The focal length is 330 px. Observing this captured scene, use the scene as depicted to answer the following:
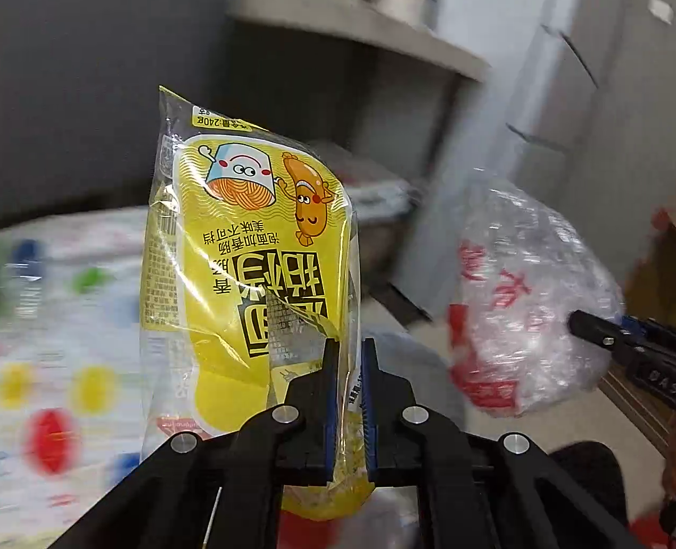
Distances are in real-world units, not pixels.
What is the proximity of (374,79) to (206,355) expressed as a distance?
0.981 metres

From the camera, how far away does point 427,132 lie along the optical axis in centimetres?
75.3

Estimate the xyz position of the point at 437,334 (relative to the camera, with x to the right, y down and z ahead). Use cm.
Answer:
(29.0, 17.8, 92.1)

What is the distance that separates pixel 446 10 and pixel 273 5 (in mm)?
553

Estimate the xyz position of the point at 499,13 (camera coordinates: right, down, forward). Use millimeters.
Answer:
(358, -586, 491)

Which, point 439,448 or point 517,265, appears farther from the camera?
point 517,265

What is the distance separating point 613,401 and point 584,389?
1141 millimetres

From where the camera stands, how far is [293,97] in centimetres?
81.5

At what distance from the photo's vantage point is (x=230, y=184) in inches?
4.72

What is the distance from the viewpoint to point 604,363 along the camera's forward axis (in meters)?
0.153

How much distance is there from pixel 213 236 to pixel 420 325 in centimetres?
89.0

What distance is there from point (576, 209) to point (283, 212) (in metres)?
1.223

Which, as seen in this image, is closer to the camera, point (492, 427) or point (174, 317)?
point (174, 317)

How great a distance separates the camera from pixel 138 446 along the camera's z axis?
0.484 feet

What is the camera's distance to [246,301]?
113 mm

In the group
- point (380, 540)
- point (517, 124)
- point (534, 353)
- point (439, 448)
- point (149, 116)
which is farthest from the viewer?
point (517, 124)

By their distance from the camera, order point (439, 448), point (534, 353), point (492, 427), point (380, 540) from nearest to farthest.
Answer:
point (439, 448) < point (380, 540) < point (534, 353) < point (492, 427)

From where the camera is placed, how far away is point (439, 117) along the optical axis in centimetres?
66.9

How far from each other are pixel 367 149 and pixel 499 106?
0.450 metres

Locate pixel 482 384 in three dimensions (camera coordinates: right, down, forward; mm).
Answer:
(87, 67, 177)

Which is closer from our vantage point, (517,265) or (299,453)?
(299,453)

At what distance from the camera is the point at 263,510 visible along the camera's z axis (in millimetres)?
45

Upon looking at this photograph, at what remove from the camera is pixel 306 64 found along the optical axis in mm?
763
